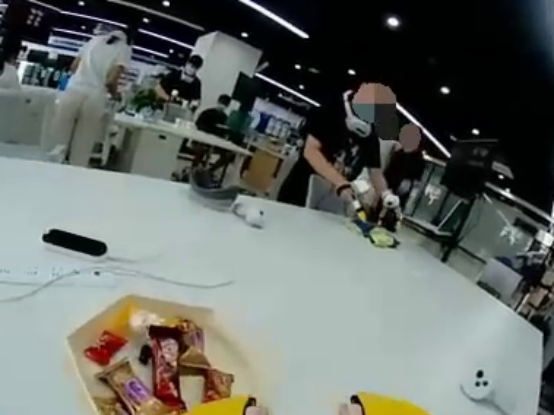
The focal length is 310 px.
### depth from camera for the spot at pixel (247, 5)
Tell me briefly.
The spot at pixel (247, 5) is at a depth of 132.0in.

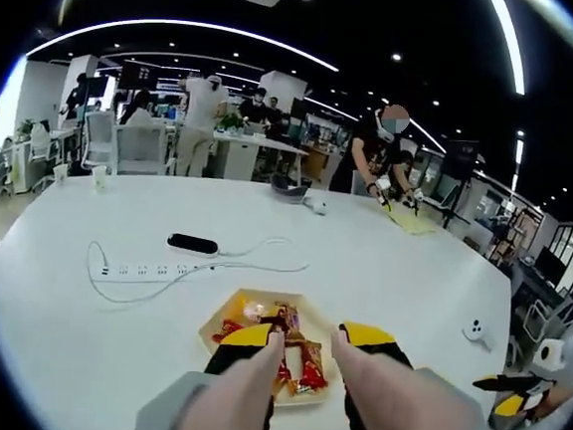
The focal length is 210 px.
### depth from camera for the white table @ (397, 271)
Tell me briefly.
The white table @ (397, 271) is at a depth of 22.4in.

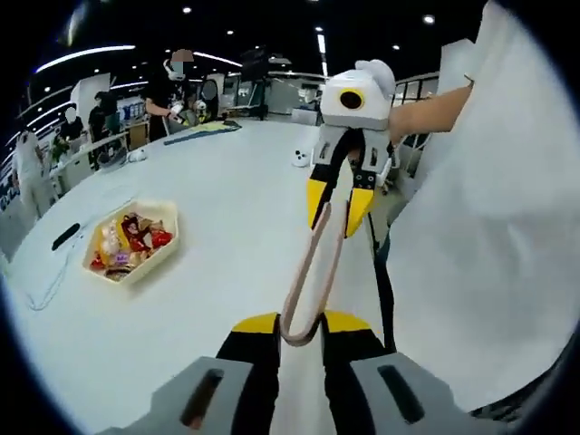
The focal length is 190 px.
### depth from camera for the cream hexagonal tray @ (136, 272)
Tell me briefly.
The cream hexagonal tray @ (136, 272) is at a depth of 7.0in.

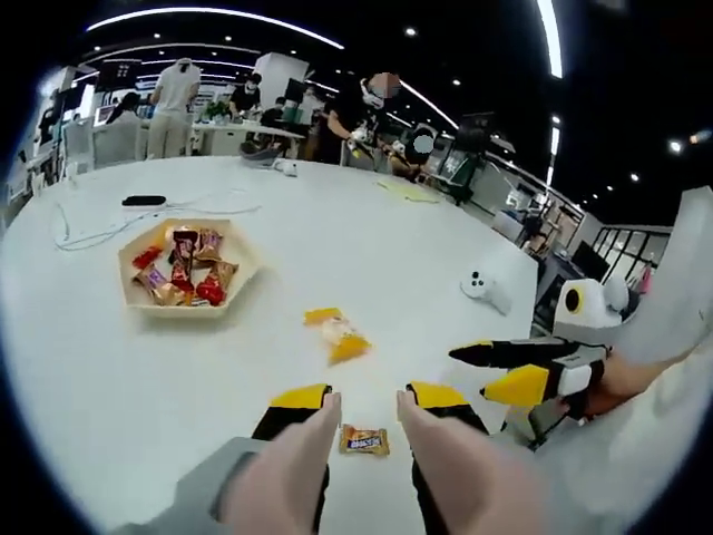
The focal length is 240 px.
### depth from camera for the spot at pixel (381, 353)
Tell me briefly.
The spot at pixel (381, 353) is at a depth of 10.4in.

